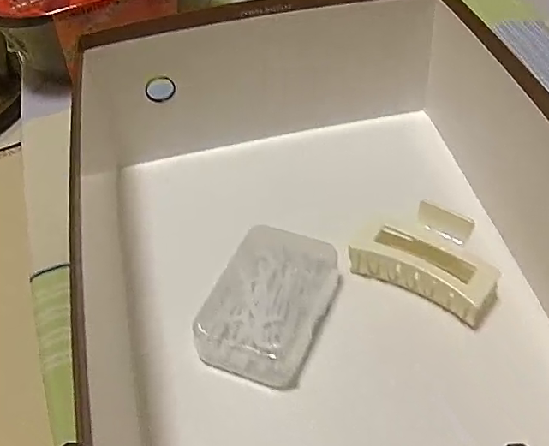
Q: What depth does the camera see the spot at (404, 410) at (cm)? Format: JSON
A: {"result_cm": 31.6}
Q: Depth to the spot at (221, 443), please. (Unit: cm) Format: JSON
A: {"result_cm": 31.1}
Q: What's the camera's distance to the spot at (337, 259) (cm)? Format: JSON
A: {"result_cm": 38.9}
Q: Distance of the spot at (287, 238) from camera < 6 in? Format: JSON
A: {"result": false}
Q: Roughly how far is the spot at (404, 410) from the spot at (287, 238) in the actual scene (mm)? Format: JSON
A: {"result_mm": 118}
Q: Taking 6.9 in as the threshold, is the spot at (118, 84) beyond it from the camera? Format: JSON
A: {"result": true}
